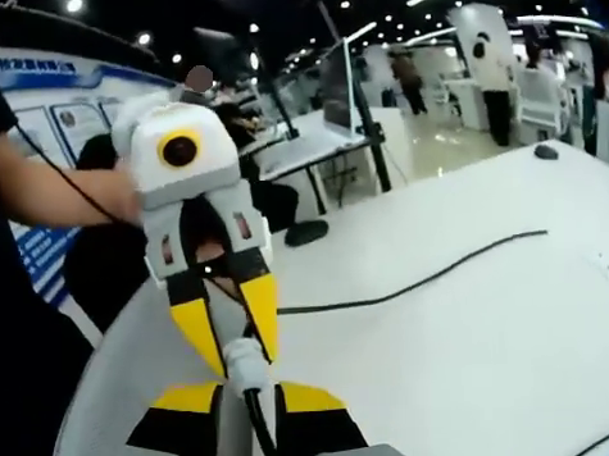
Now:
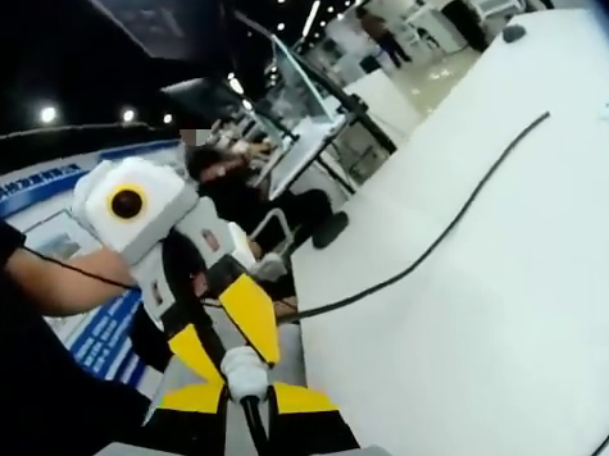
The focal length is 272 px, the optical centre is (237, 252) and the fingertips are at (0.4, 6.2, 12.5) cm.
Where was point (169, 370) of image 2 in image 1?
[122, 320]
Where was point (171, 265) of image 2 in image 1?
[186, 228]
